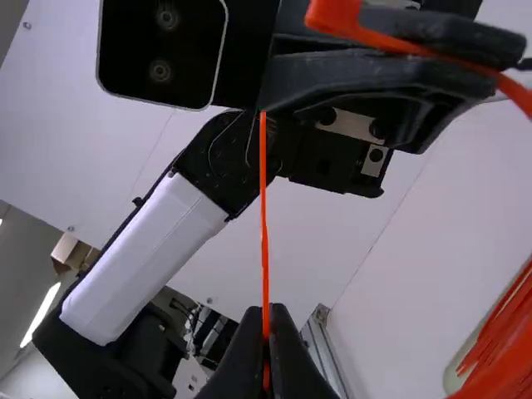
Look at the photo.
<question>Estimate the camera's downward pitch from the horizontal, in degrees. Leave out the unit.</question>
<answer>8</answer>
